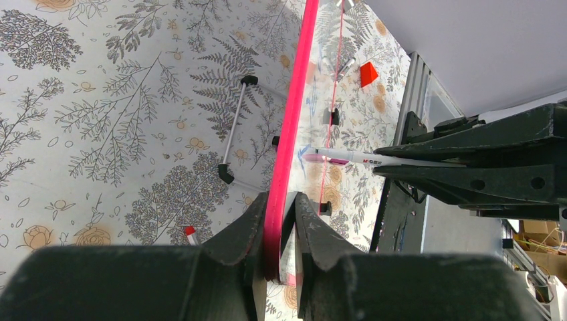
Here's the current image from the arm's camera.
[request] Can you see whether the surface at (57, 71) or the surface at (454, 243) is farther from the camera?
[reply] the surface at (454, 243)
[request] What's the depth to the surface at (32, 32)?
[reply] ~26.4cm
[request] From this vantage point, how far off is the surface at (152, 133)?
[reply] ~30.8cm
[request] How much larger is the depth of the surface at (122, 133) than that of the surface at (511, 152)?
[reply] ~10.2cm
